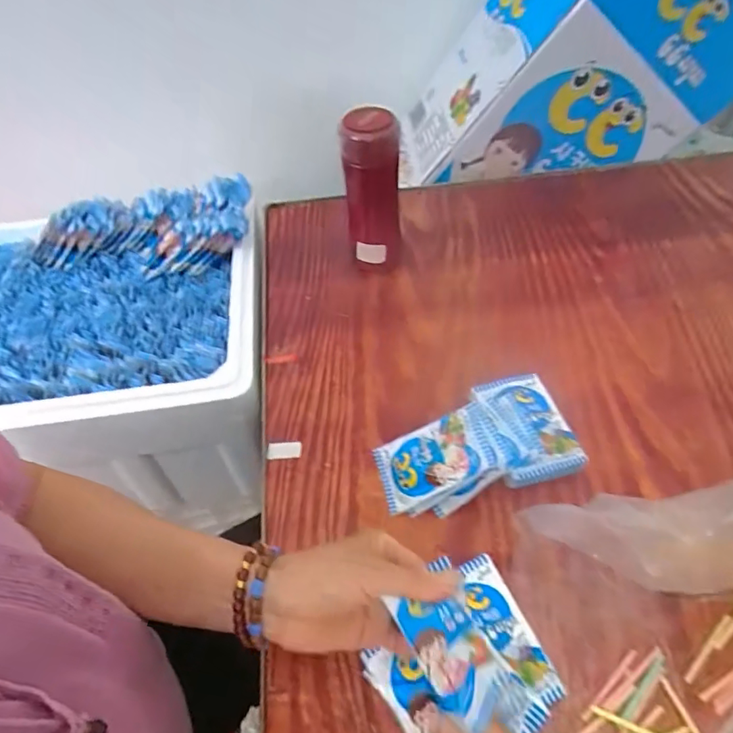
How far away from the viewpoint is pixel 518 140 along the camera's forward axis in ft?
2.430

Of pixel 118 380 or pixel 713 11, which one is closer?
pixel 118 380

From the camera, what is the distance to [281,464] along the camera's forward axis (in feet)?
1.571

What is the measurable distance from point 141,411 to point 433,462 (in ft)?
1.006

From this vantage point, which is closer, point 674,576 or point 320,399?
point 674,576

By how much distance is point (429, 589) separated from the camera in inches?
12.25

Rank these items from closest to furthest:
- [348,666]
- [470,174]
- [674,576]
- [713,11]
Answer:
[674,576] → [348,666] → [713,11] → [470,174]

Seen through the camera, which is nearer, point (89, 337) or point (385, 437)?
point (385, 437)

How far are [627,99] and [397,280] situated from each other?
0.449 m

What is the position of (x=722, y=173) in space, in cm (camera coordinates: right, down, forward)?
(57.9, -31.4, 80.1)

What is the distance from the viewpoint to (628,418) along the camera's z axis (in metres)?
0.497

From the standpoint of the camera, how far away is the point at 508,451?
1.405 feet

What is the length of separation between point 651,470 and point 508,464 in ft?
0.474

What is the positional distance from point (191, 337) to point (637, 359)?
0.512 metres

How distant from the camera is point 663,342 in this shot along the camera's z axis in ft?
1.757

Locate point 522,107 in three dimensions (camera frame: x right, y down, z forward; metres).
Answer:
(0.218, -0.362, 0.688)

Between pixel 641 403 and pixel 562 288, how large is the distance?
0.590ft

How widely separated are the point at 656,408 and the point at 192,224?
0.604m

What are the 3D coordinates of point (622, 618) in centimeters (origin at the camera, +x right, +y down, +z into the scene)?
(19.1, 18.9, 36.8)

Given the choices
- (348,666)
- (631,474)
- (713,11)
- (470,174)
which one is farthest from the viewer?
(470,174)

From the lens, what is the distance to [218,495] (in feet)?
2.060

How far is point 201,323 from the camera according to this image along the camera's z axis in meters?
0.608

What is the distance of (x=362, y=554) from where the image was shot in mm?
332
